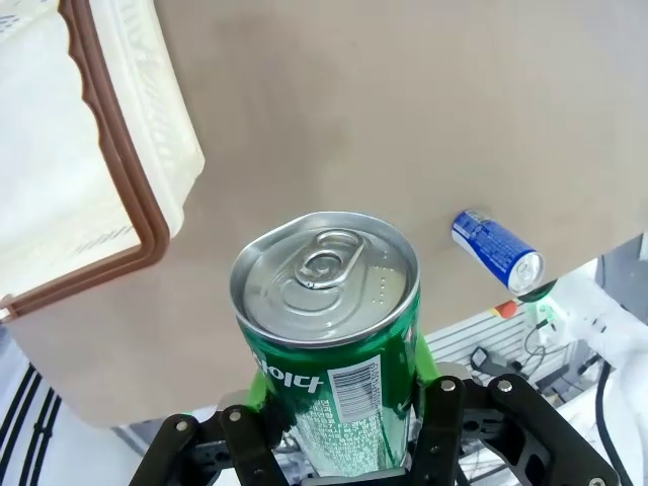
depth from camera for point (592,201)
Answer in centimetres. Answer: 49.8
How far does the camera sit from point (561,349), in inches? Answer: 34.4
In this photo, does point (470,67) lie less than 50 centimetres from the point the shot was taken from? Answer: yes
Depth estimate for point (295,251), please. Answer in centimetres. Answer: 10.9
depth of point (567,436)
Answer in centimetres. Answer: 7.8
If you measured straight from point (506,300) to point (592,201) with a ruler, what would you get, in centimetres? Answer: 22.9
